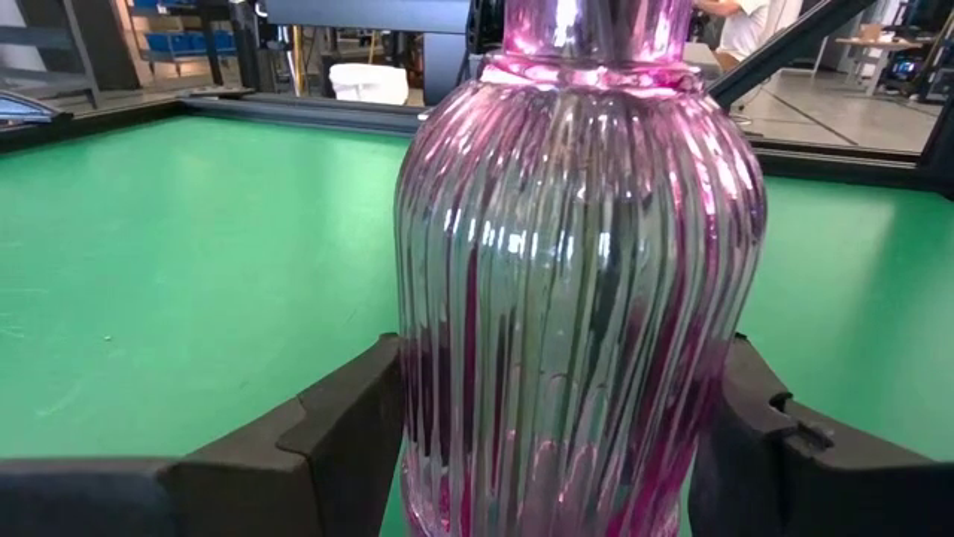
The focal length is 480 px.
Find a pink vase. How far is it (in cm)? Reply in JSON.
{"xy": [573, 284], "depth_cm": 6.8}
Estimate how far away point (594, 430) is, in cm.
7.8
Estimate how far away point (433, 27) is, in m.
0.72
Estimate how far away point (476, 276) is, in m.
0.07
